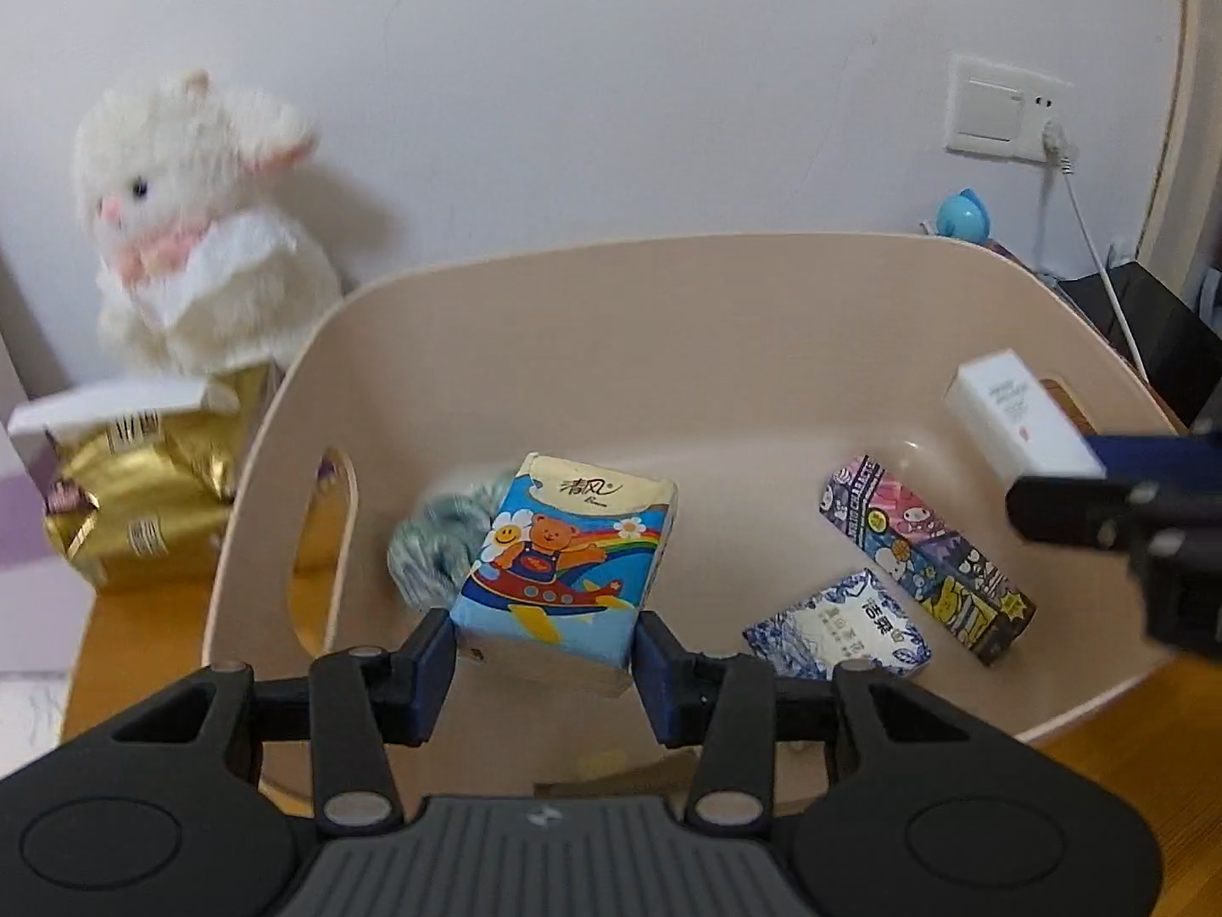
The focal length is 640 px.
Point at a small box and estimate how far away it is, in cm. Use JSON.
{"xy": [956, 584], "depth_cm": 21.7}
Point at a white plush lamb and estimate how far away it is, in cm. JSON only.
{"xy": [211, 281], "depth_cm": 28.5}
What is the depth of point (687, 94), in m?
0.379
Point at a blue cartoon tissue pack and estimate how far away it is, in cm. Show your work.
Pixel: (555, 587)
Edge pixels: (480, 549), (646, 592)
Apparent size = √((646 - 480)² + (592 - 549)²) = 171 px
Actual size ≈ 4.4 cm
Distance from the camera = focal length × actual size / apparent size = 640 × 4.4 / 171 = 16.5 cm
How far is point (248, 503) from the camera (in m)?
0.163
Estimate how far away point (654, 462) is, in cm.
30.5
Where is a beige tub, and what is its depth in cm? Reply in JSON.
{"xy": [734, 369], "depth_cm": 27.7}
